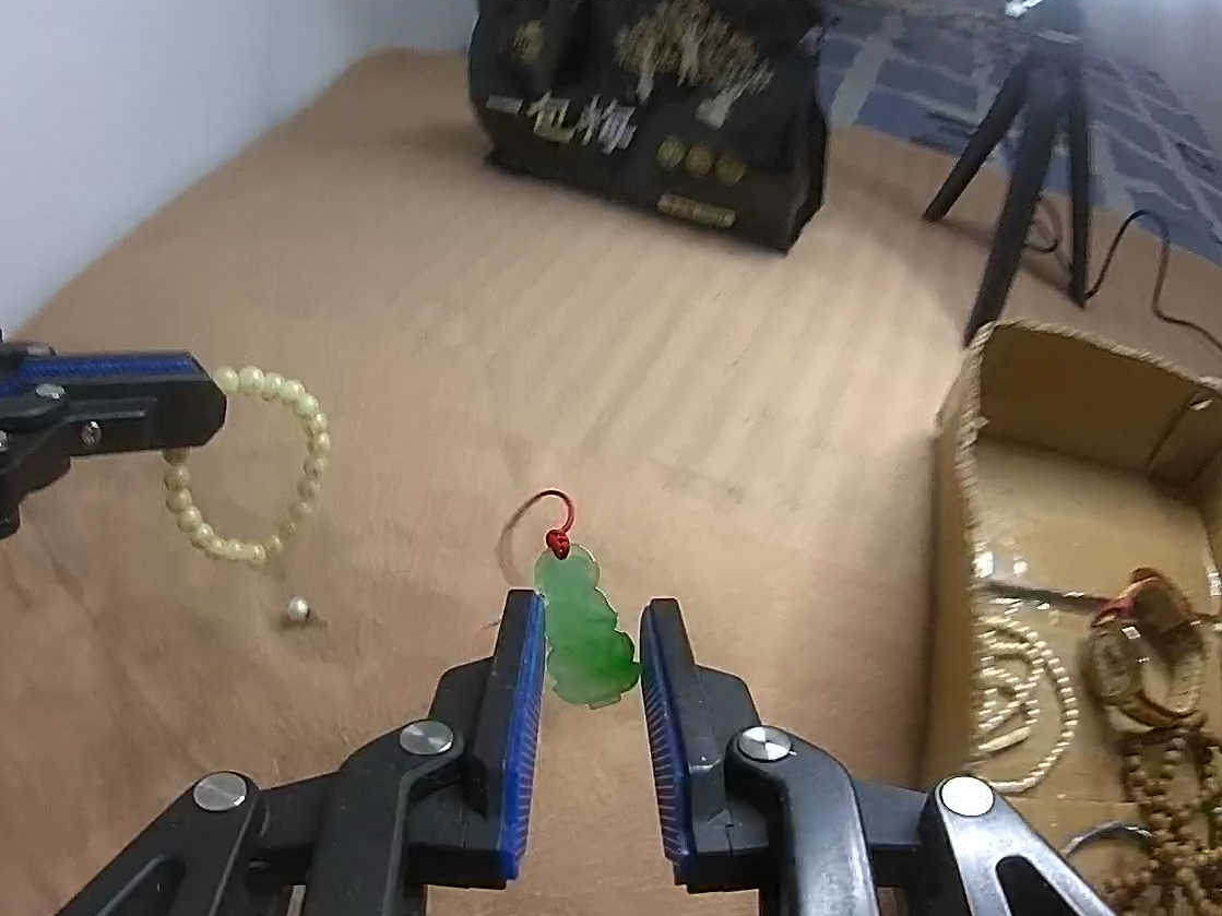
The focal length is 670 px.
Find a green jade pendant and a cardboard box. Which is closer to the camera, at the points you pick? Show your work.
Green jade pendant: pixel (591, 661), depth: about 11.9 cm
Cardboard box: pixel (1082, 463), depth: about 25.3 cm
Depths: 11.9 < 25.3
Answer: green jade pendant
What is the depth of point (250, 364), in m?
0.336
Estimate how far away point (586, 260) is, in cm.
37.4
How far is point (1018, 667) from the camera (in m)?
0.198
